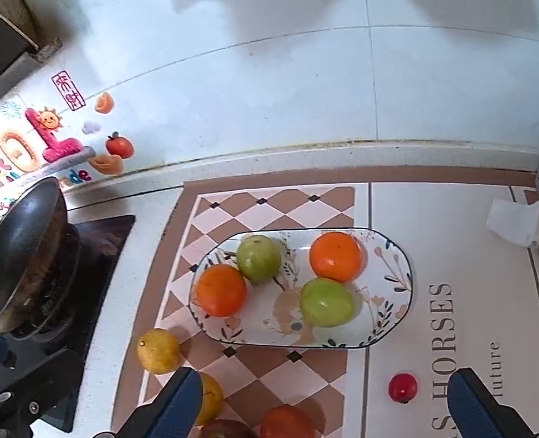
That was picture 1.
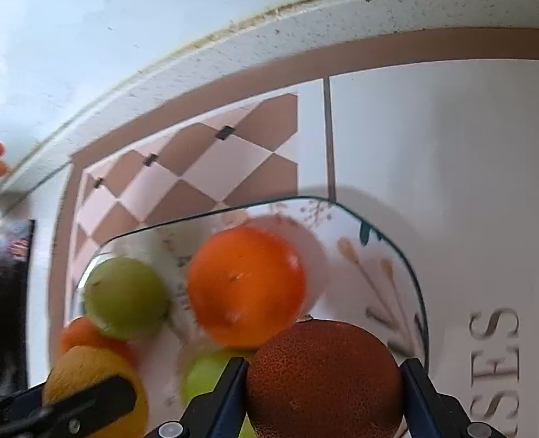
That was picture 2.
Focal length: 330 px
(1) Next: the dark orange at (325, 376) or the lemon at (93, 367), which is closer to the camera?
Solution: the dark orange
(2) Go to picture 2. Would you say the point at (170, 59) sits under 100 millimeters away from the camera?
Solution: nope
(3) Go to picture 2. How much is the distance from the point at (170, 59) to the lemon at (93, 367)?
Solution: 246 millimeters
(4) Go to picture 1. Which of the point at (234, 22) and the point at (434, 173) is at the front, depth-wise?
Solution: the point at (234, 22)
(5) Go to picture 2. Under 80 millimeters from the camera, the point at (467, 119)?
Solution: nope
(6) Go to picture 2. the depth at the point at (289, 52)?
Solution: 254 millimeters
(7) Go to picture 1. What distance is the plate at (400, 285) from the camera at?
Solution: 356 millimeters
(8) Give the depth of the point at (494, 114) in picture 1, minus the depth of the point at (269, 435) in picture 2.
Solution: 301 millimeters
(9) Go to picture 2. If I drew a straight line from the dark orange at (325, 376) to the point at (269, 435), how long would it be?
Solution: 27 millimeters
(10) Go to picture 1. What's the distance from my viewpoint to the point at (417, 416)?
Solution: 275 millimeters
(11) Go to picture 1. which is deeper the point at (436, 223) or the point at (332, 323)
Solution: the point at (436, 223)
